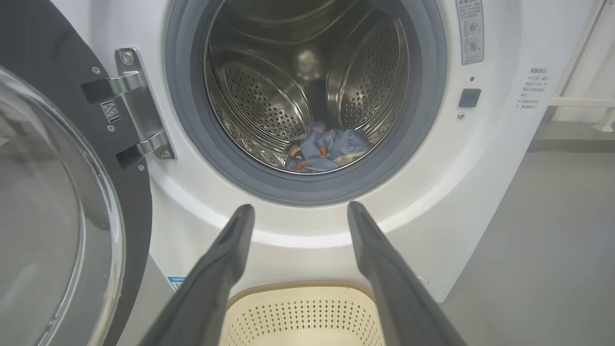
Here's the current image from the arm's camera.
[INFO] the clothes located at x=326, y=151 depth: 50.6 cm.
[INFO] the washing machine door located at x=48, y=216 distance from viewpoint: 19.9 cm.
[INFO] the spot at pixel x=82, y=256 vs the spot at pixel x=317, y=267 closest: The spot at pixel x=82, y=256.
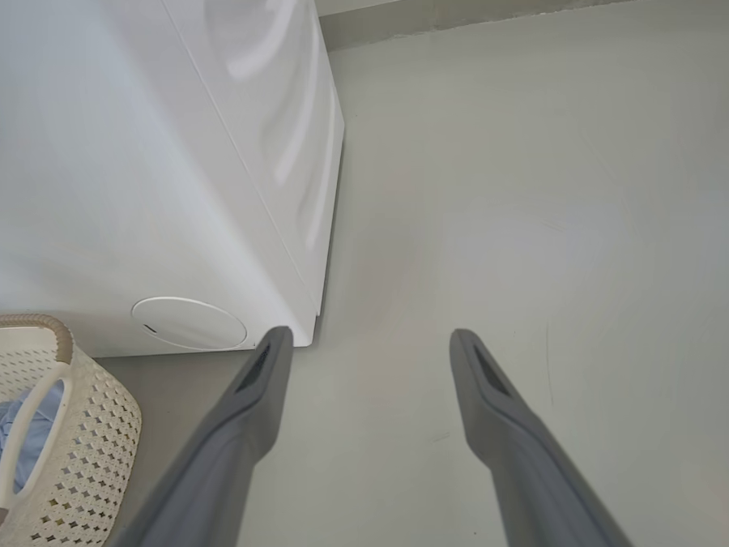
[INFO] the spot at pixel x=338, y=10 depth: 79.7 cm.
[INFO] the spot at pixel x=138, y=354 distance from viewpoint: 44.3 cm.
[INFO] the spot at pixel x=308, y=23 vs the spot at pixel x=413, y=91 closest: The spot at pixel x=308, y=23.
